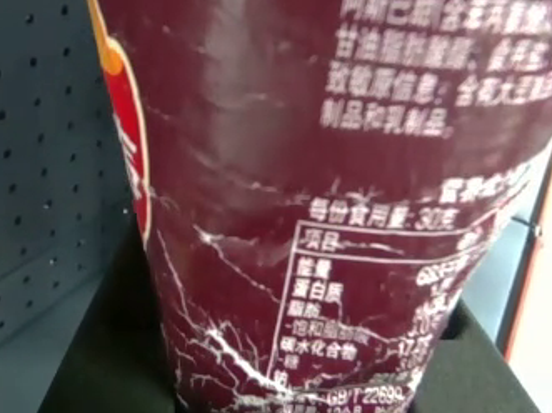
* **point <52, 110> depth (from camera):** 32.1 centimetres
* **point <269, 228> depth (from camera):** 5.2 centimetres
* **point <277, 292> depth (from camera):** 5.7 centimetres
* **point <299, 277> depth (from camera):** 5.5 centimetres
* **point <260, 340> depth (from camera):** 6.1 centimetres
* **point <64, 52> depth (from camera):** 31.4 centimetres
